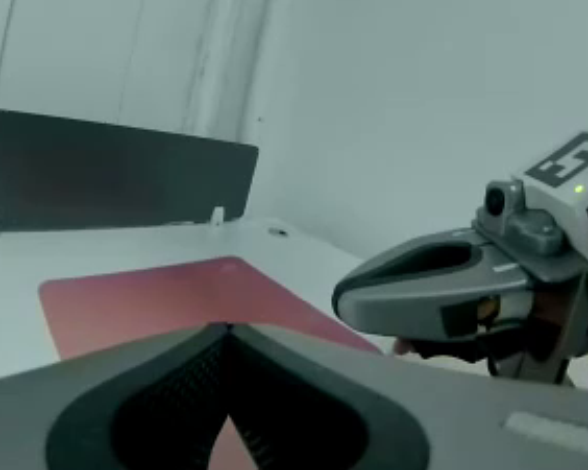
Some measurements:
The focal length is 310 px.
Tell me the distance between point (370, 72) and point (330, 21). Give it in cm. Number only.
Answer:
24.8
How far away does point (330, 21) sit from the point where this was shot in cm? Number only.
Answer:
94.5
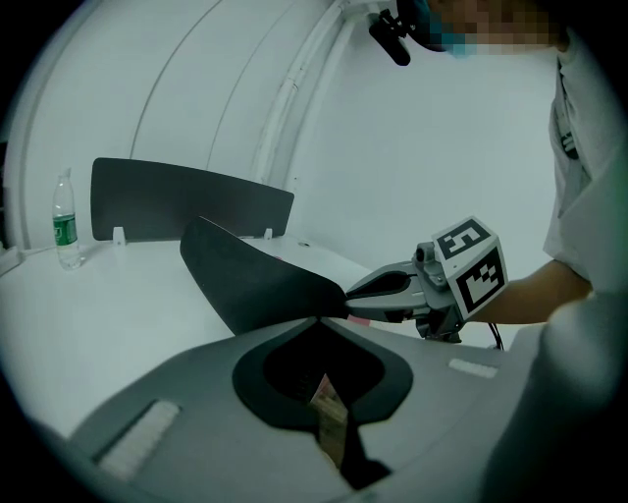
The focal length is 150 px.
Tell me the distance between point (248, 144) and point (414, 149). Give it in cm. Number only.
Answer:
80.9
How far away does point (422, 175) sit from the point where this was shot in cm? Number only.
Answer:
58.6
